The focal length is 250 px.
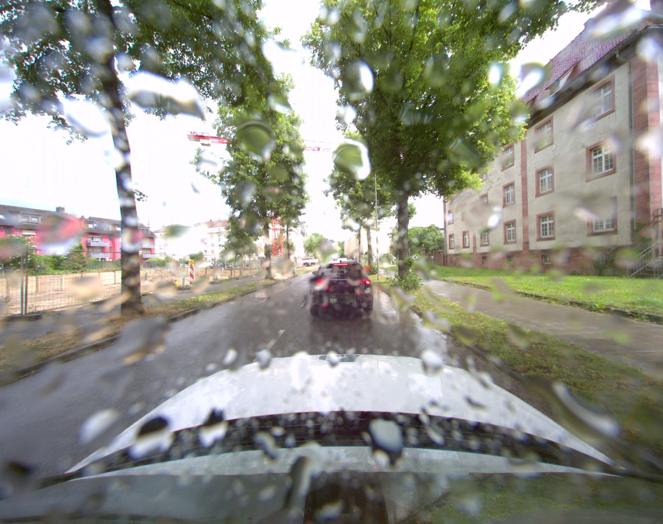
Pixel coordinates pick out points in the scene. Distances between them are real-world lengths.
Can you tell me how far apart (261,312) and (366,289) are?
3.55 metres

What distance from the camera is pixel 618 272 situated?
13443 millimetres

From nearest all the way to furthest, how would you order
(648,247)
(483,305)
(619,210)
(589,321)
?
1. (589,321)
2. (483,305)
3. (648,247)
4. (619,210)

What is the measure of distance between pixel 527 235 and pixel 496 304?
16.9 m

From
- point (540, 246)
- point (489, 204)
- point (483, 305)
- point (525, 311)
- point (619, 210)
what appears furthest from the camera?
point (489, 204)

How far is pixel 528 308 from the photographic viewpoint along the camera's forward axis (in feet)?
21.7

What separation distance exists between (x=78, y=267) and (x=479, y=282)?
196ft

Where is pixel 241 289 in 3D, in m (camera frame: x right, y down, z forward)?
(-5.13, 1.56, 13.45)

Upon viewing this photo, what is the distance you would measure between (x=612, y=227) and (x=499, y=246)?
9.55m

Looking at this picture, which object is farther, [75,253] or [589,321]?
[75,253]

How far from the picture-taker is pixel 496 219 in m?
23.8

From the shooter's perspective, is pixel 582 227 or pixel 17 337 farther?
pixel 582 227

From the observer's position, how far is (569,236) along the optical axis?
16345mm

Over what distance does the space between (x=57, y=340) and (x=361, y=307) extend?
6361 mm

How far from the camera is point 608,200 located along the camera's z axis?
548 inches

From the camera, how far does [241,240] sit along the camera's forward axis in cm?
1714

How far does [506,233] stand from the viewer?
73.7 ft

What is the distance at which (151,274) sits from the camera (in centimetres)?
5805

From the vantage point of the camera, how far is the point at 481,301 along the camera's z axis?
7.92 meters

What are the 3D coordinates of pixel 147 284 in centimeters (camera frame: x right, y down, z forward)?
(-3373, 422, 4431)

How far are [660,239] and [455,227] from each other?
66.6 ft

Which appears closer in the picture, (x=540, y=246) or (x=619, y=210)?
(x=619, y=210)

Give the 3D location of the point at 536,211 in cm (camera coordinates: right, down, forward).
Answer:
(1533, -369, 1895)
